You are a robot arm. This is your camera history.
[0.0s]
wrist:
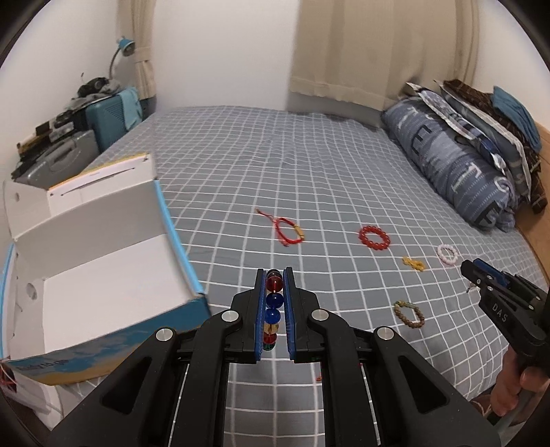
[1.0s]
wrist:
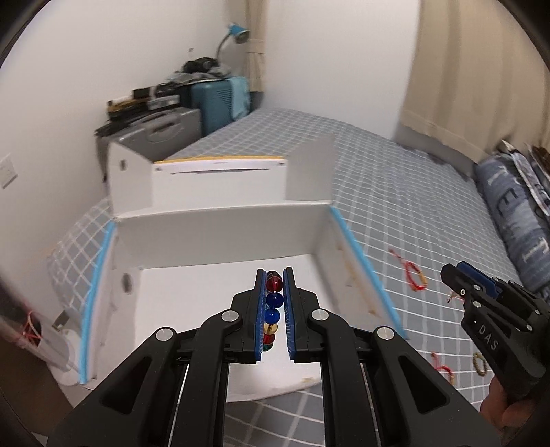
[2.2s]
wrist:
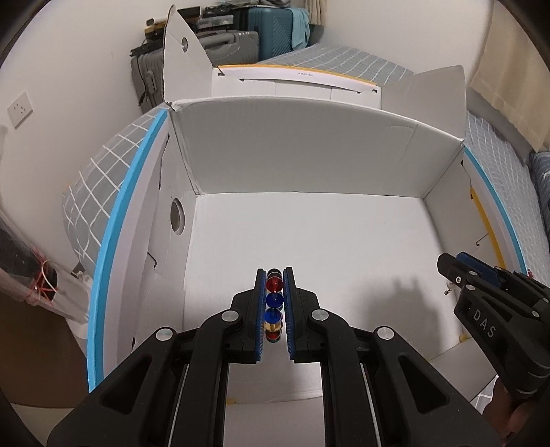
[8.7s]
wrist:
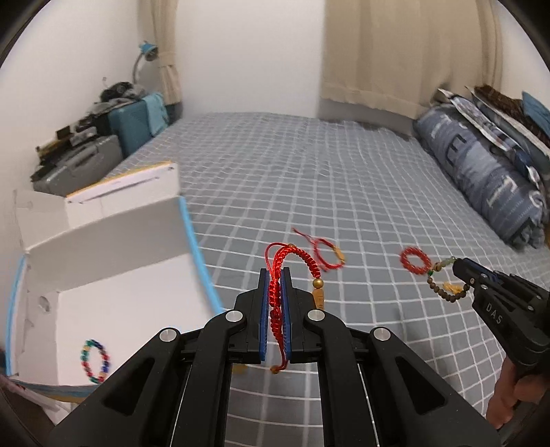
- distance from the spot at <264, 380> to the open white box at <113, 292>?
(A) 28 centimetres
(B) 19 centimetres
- A
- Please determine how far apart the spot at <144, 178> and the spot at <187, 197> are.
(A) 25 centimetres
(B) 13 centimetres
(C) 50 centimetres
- B
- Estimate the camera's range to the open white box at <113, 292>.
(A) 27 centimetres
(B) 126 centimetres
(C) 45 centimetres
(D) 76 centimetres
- A
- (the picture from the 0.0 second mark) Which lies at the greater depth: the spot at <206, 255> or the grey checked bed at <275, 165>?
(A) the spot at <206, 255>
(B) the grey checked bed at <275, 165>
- B
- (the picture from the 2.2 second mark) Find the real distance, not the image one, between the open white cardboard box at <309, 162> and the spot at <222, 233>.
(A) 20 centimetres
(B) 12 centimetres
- B
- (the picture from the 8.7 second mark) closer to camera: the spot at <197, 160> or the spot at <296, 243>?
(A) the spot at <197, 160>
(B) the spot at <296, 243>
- B
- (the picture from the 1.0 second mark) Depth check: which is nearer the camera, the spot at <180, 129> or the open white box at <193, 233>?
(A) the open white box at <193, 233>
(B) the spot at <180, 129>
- A
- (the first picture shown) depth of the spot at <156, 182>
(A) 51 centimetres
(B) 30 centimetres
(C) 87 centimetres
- B
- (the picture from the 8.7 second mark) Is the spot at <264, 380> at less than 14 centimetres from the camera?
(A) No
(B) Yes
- A
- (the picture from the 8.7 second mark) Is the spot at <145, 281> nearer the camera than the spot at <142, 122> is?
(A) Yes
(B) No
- A
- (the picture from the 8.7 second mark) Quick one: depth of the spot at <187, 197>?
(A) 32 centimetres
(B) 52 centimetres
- B
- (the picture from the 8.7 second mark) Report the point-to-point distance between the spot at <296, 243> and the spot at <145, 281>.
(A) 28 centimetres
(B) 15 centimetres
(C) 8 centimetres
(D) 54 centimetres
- A
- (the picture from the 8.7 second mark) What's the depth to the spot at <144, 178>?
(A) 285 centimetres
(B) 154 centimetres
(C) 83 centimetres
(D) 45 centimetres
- D
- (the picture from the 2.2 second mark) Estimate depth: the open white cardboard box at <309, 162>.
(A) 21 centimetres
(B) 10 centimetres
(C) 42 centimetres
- A
